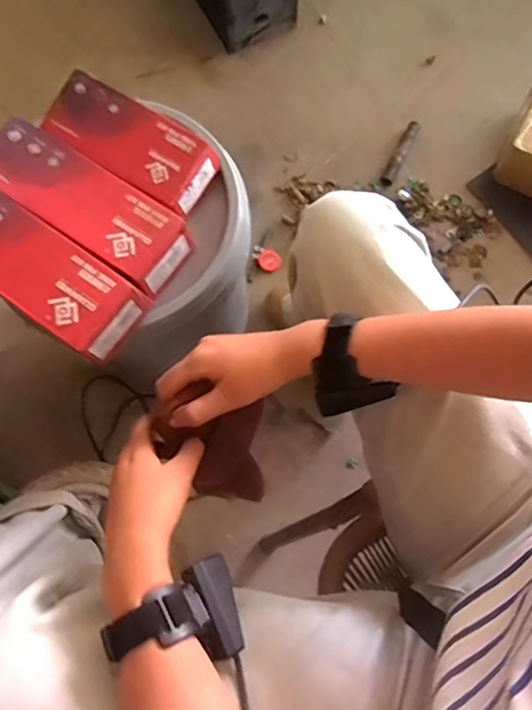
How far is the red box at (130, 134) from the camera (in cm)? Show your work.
Edges: (58, 94), (208, 186)
Actual span ≈ 19.6 cm
Span in the image = sqrt((208 - 58)^2 + (186 - 94)^2) = 176 px
Focal length ≈ 540 px
Distance from the camera = focal length * actual span / span in the image = 540 * 19.6 / 176 = 60.1 cm
